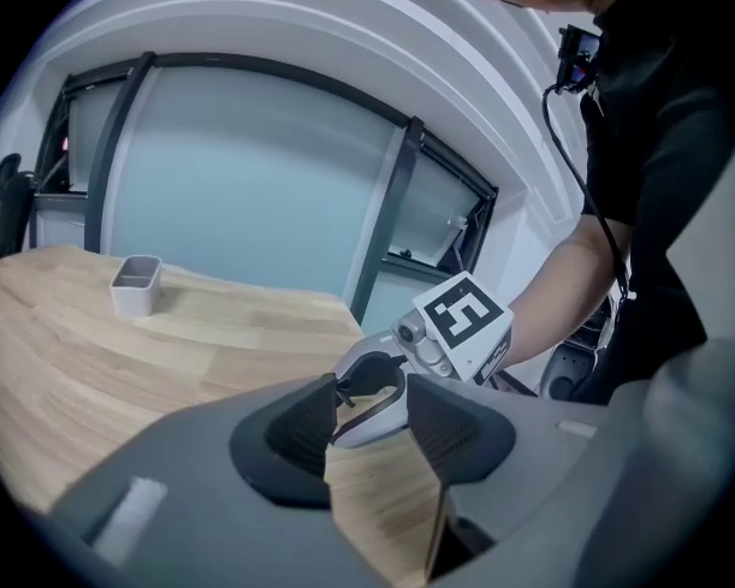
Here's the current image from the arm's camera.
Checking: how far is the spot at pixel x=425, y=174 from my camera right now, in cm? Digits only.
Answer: 110.7
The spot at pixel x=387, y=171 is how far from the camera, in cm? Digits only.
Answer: 96.8
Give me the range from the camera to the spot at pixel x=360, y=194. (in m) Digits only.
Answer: 0.963
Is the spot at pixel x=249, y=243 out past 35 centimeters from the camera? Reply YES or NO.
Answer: YES
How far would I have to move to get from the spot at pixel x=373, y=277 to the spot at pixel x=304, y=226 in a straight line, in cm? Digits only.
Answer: 47.8
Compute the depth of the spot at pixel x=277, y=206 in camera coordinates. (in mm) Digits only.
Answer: 831
